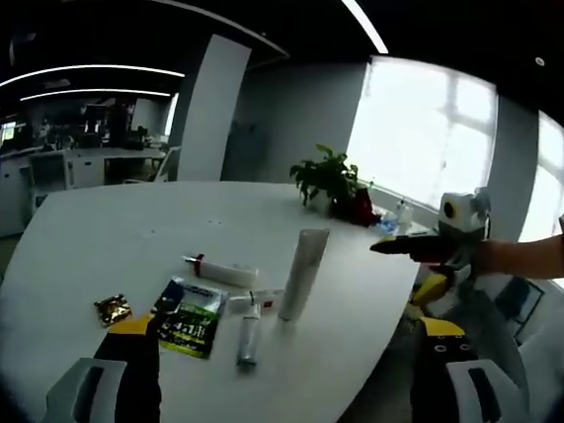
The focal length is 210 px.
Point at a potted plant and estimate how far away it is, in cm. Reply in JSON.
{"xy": [327, 183], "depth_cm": 103.8}
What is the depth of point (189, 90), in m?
2.197
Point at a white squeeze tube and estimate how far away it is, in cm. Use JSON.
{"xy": [312, 241], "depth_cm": 26.9}
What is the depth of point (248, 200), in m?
1.013
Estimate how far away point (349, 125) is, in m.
2.393
